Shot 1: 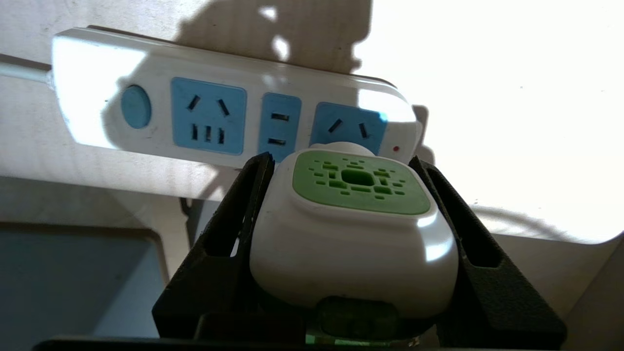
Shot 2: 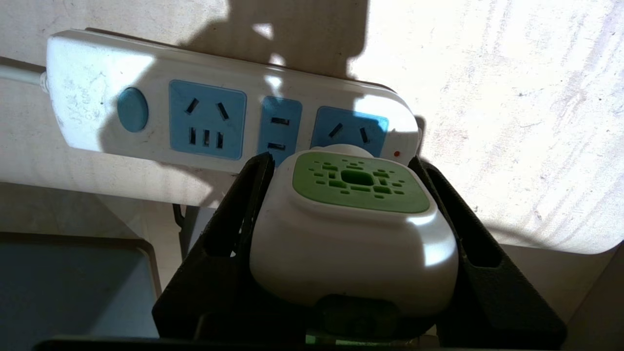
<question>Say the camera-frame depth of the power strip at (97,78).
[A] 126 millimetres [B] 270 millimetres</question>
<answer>[A]</answer>
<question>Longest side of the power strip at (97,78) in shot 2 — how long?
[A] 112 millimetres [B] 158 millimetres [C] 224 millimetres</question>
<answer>[B]</answer>
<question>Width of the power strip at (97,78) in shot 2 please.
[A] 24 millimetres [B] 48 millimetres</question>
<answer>[B]</answer>
